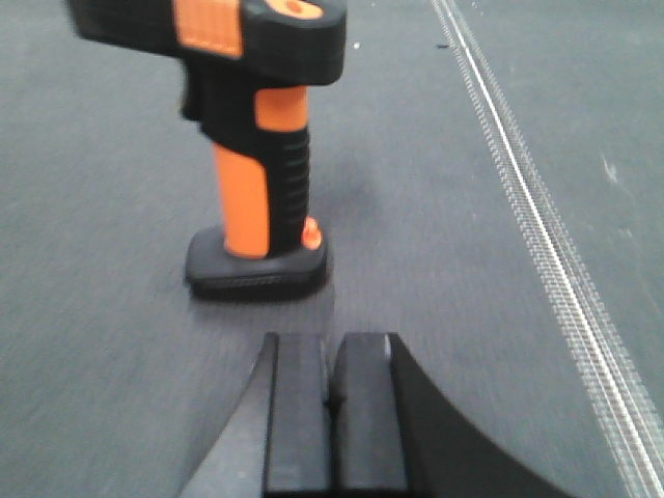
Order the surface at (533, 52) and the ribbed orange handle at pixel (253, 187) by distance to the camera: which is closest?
The ribbed orange handle at pixel (253, 187), I think.
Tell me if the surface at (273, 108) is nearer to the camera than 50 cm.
Yes.
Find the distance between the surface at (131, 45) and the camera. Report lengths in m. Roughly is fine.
It's about 0.18 m away.
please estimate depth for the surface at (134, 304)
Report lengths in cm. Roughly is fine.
The depth is 27 cm.
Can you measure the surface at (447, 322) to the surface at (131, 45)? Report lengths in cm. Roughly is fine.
Straight line: 19 cm.
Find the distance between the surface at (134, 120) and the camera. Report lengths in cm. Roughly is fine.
It's 41 cm away.
